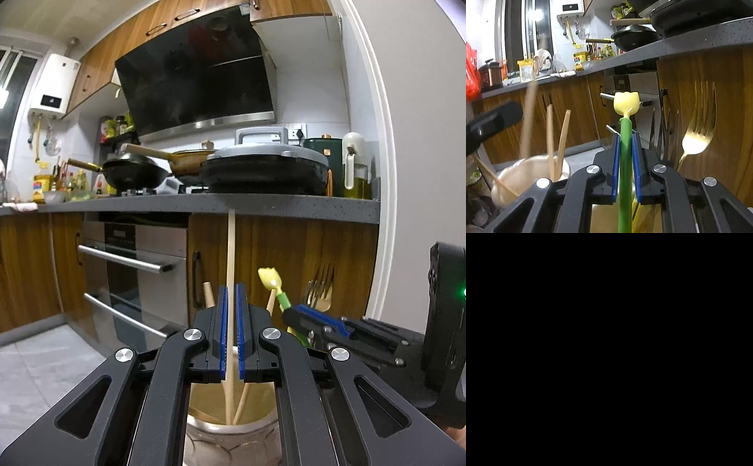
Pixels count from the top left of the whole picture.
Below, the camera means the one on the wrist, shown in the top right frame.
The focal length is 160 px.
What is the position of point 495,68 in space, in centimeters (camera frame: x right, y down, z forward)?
(-115.5, -43.3, 124.9)

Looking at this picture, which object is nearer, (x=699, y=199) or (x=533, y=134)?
(x=699, y=199)

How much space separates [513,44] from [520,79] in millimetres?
542

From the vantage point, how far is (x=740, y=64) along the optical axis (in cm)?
21.1

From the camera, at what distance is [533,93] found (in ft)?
4.249

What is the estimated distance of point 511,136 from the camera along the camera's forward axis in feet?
4.299

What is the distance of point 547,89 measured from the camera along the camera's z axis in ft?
4.421

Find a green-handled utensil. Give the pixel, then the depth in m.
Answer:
(625,179), 0.110 m

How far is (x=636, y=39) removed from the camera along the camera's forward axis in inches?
38.66

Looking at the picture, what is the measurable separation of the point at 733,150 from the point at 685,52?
24.9cm

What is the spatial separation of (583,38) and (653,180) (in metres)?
2.052

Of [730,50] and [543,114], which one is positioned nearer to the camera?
[730,50]

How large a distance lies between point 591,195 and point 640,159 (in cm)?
3.7

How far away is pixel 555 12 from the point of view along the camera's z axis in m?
1.617

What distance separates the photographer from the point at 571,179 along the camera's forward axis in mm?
75

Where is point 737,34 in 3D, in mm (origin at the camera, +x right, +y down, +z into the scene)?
(210, -130, 176)

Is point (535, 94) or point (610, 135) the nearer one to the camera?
point (610, 135)

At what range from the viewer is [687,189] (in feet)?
0.217
